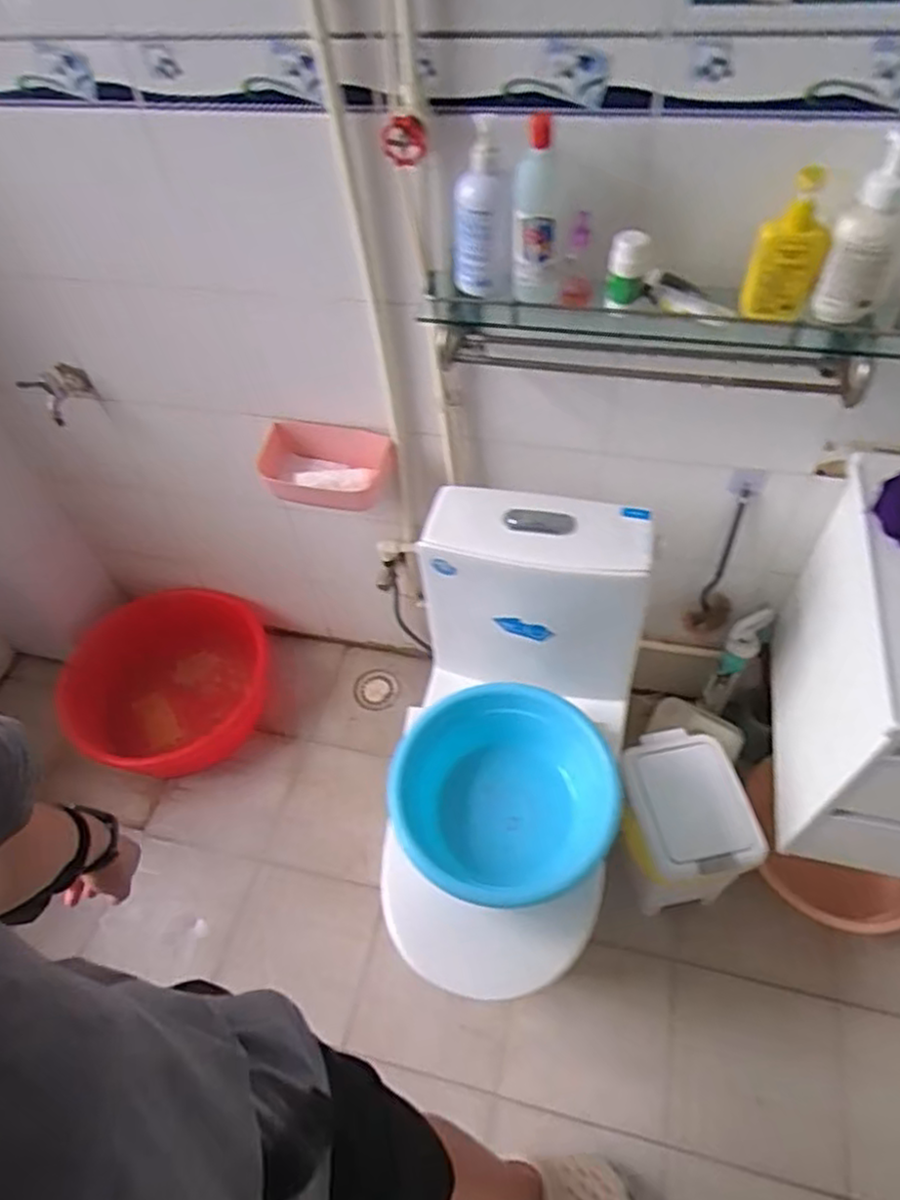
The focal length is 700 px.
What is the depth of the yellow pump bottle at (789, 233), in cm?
80.9
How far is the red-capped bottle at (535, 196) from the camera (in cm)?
85.0
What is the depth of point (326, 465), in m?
1.252
